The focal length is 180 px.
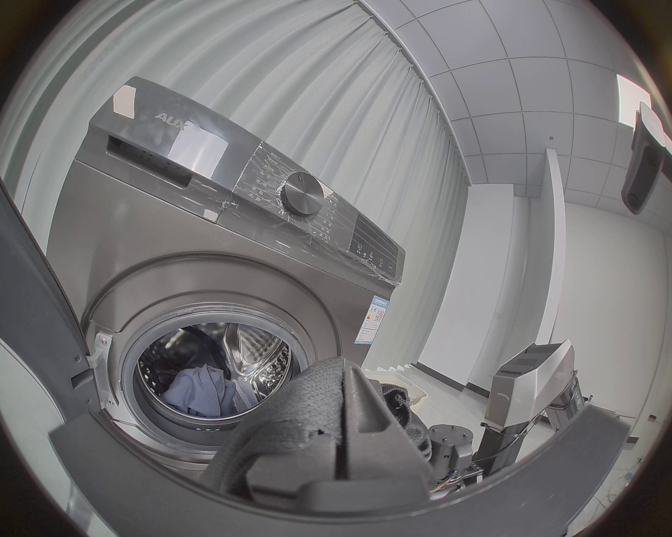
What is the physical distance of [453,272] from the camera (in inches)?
87.01

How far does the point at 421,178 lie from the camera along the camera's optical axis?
1.398 metres

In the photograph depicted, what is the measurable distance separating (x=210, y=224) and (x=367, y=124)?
123.9 cm

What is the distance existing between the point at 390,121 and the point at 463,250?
1951 mm

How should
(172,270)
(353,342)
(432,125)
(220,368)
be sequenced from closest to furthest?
(172,270) < (353,342) < (220,368) < (432,125)

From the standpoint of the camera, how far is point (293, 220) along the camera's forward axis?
0.231m

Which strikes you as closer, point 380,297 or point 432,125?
point 380,297

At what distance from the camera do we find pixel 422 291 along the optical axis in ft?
5.860

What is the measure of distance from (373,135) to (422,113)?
897 millimetres

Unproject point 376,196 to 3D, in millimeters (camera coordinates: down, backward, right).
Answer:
(-465, -1119, 259)

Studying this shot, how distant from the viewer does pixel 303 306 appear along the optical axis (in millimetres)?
287

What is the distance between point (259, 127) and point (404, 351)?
2.286 metres

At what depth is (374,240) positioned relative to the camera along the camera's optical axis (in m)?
0.346

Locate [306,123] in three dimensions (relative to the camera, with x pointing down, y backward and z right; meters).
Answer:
(-0.728, -0.757, -0.150)

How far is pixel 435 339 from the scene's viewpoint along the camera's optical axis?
2103 mm

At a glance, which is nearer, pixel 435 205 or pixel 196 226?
pixel 196 226

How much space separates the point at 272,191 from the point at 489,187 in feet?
10.714

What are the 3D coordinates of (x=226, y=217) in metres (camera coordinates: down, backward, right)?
(-0.058, -0.187, -0.127)

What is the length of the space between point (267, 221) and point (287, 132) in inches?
31.02

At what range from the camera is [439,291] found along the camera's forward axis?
2083mm

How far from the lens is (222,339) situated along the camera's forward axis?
1.553ft

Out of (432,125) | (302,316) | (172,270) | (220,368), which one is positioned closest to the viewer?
(172,270)

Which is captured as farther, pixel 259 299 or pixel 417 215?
pixel 417 215
